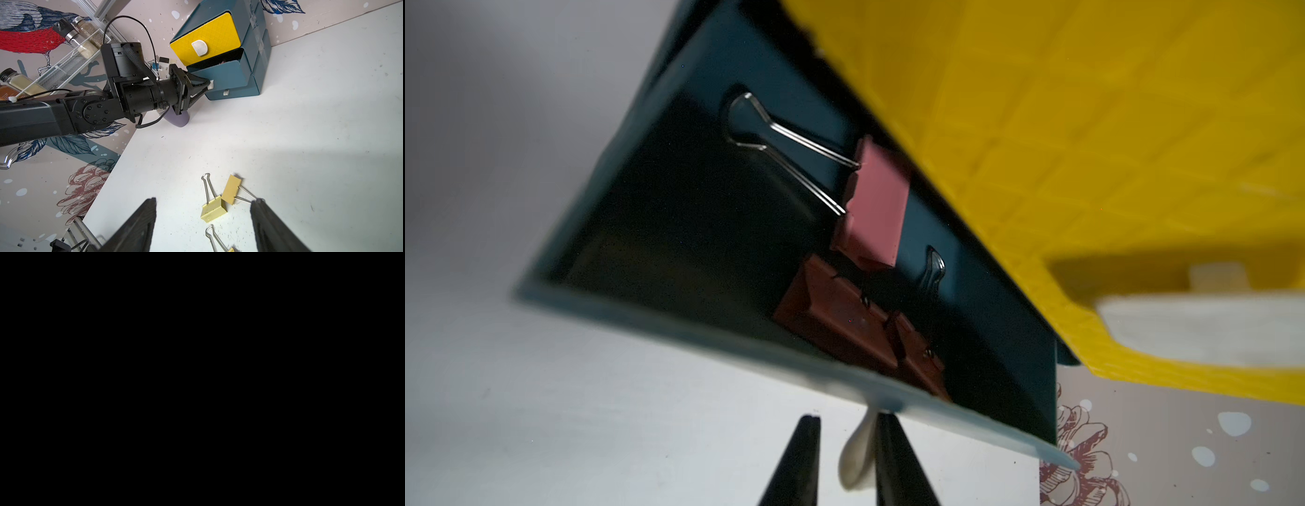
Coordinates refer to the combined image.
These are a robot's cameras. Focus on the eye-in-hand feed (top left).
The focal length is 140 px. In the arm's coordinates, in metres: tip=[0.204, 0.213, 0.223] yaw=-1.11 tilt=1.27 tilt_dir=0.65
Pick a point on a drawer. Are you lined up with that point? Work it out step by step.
Drawer: at (226, 74)
Where the gripper would land if lowered vertically: (269, 243)
Error right in the image ~ 0.014 m, ignoring height (the point only appears left of the landing spot because of the viewpoint)
Error up in the image ~ 0.297 m
Image right, in the arm's axes = (cos(yaw), sin(yaw)) = (cos(-1.11), sin(-1.11)) = (0.445, -0.896)
Image up, in the arm's axes = (-sin(yaw), cos(yaw)) = (0.896, 0.445)
Move = error right * image right + error up * image up = 0.014 * (0.445, -0.896) + 0.297 * (0.896, 0.445) = (0.272, 0.120) m
Target = tip + move = (0.204, 0.213) + (0.272, 0.120) = (0.476, 0.333) m
Distance to move = sqrt(0.272**2 + 0.120**2) = 0.297 m
Lined up (within 0.02 m)? 0.297 >= 0.02, so no
